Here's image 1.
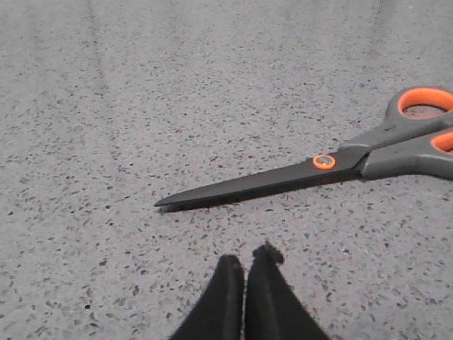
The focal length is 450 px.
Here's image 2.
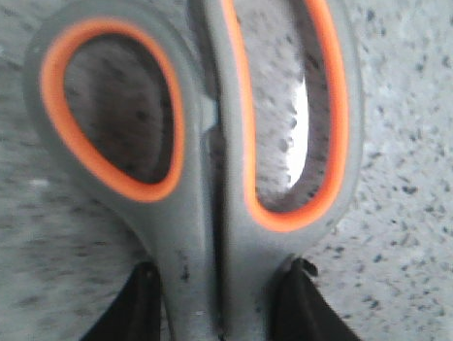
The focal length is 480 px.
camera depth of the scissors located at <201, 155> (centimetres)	10.9
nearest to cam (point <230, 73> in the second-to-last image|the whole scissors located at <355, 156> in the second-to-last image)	whole scissors located at <355, 156> in the second-to-last image
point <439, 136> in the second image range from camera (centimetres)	13.2
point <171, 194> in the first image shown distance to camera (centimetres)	21.5
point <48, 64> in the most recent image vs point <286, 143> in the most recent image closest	point <48, 64> in the most recent image
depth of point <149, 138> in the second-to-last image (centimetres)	25.4
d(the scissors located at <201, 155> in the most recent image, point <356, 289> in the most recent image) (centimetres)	6.2
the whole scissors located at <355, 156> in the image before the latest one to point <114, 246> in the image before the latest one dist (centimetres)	12.0
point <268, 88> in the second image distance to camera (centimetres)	12.8
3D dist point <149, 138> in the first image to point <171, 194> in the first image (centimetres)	5.2
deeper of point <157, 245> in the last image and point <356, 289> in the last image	point <356, 289> in the last image
